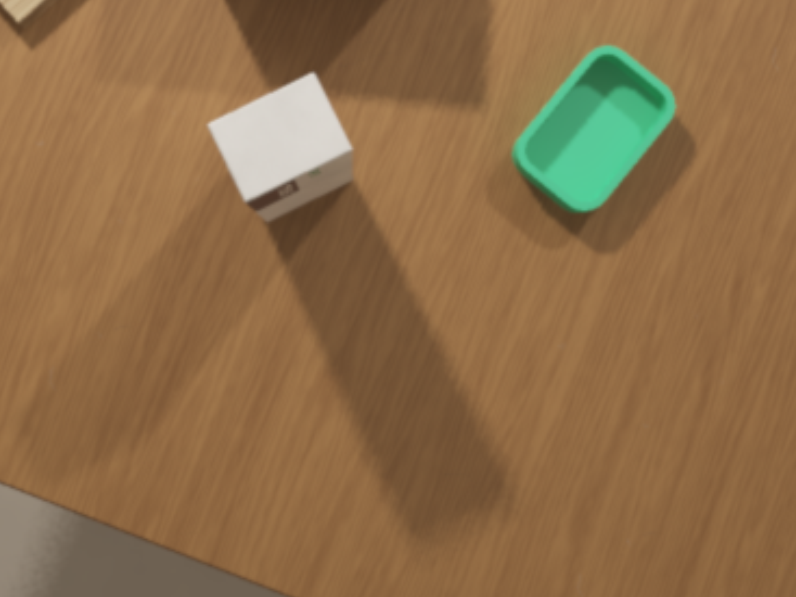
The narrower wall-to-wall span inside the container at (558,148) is 51 mm.
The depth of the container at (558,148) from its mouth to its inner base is 15 mm.
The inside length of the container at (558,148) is 79 mm.
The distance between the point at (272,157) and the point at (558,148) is 204 mm.
